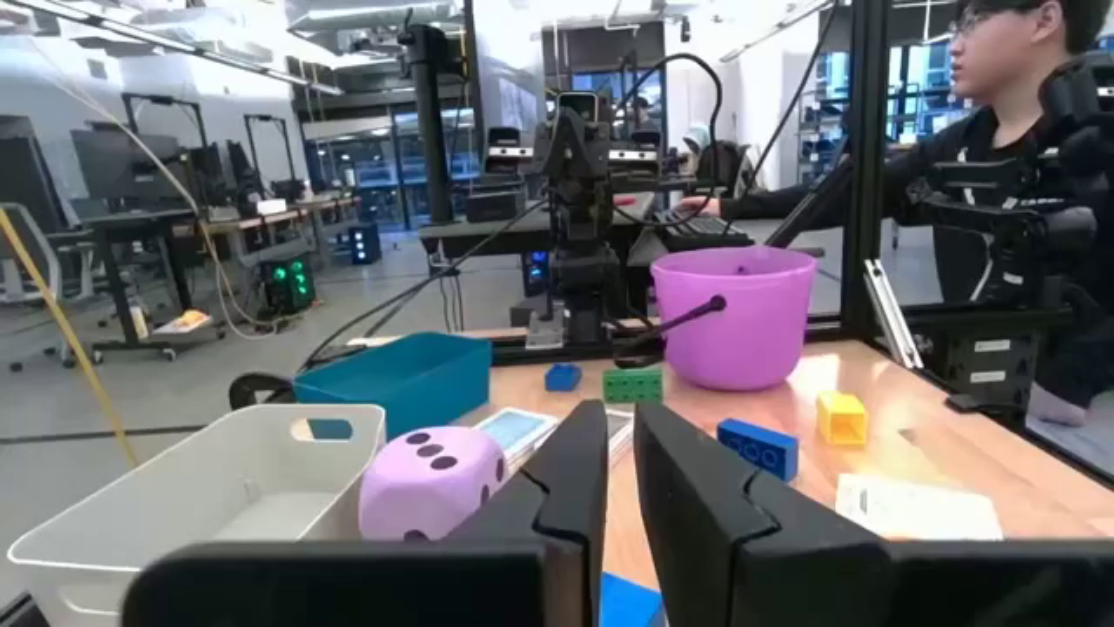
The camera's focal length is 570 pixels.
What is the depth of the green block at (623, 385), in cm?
59.9
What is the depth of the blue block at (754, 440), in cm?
43.6
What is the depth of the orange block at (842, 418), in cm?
50.0
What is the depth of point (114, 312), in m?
4.18
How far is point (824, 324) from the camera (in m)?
0.77
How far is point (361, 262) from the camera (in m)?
5.43
